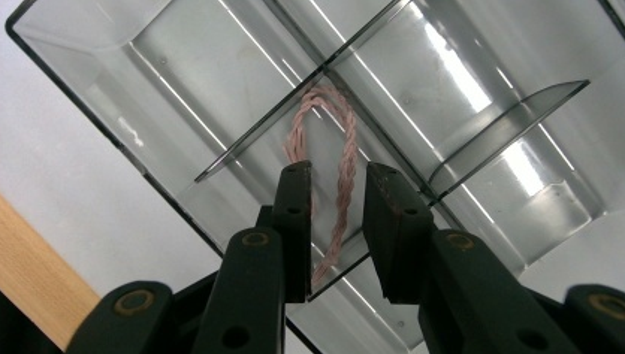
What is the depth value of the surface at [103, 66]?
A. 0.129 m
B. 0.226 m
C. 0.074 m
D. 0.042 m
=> A.
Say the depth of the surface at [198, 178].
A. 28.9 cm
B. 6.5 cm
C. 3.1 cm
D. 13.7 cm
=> D.
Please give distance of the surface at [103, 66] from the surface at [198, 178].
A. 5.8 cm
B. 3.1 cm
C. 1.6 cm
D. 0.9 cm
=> A.
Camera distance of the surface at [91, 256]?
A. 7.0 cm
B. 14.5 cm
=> B.
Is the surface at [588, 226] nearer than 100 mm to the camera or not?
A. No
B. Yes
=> A.
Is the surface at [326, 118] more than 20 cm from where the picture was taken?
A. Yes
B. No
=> B.
